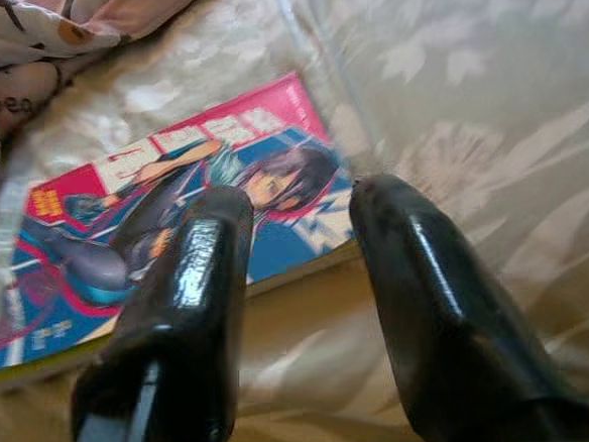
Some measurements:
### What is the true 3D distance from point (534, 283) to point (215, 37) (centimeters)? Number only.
31.4

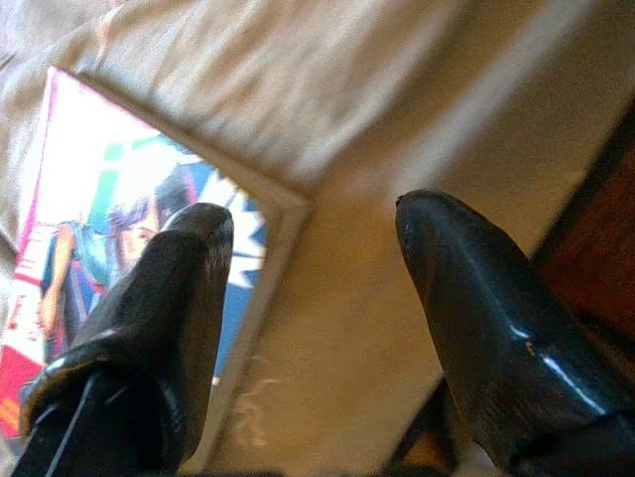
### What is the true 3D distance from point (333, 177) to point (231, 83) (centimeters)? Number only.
5.4

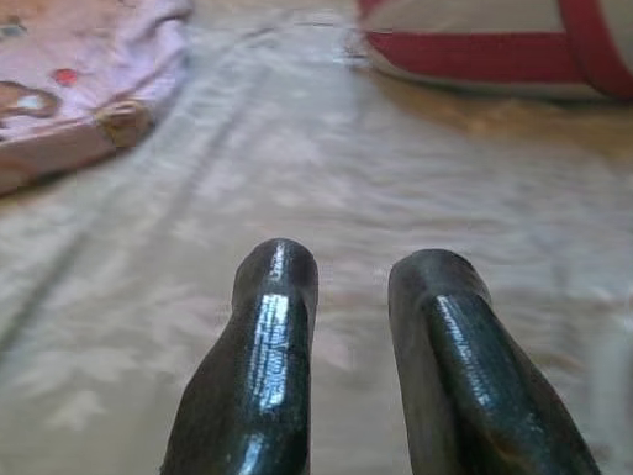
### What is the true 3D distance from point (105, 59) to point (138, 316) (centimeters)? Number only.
49.0

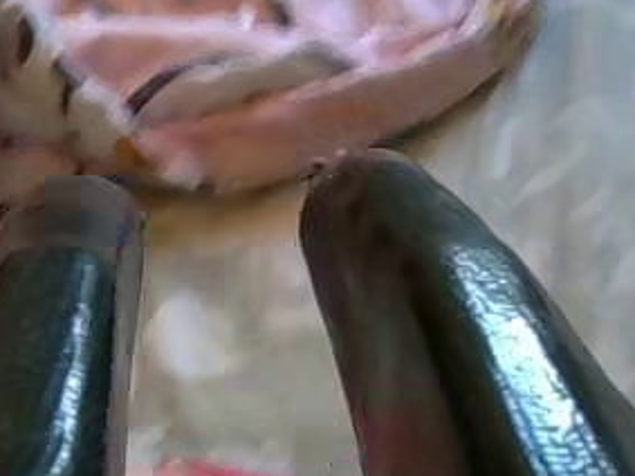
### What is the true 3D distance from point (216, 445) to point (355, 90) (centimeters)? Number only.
20.2

